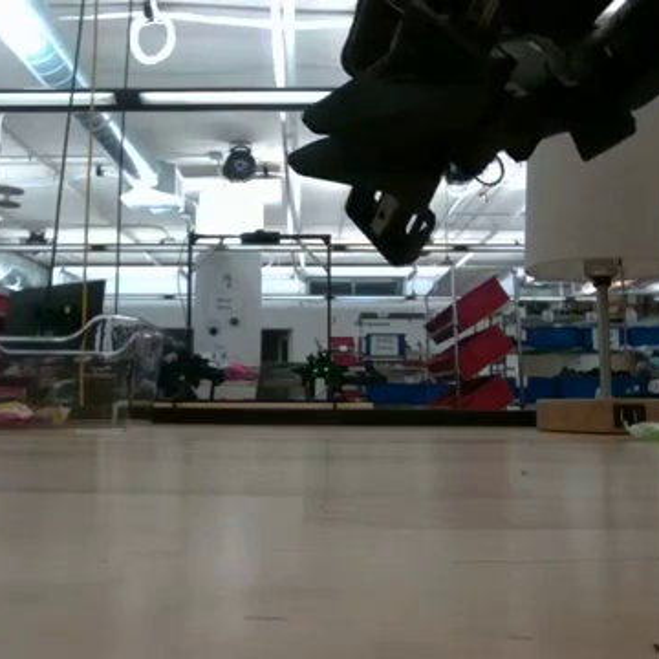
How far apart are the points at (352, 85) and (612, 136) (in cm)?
18.4
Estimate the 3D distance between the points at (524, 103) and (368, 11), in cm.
9.7
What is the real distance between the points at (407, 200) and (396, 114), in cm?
5.6
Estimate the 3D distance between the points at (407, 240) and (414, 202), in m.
0.034
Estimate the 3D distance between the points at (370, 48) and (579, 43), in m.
0.111
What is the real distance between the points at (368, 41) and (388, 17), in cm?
1.8
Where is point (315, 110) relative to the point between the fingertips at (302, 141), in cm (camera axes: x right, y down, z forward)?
0.5, -1.1, -0.8
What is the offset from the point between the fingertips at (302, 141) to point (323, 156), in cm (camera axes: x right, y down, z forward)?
0.9, 0.3, 1.1
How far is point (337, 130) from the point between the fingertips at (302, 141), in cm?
1.6
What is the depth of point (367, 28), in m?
0.324
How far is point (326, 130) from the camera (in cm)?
25.1
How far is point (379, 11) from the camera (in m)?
0.314
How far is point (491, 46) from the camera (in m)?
0.257
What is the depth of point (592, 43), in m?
0.325
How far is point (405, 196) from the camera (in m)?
0.297
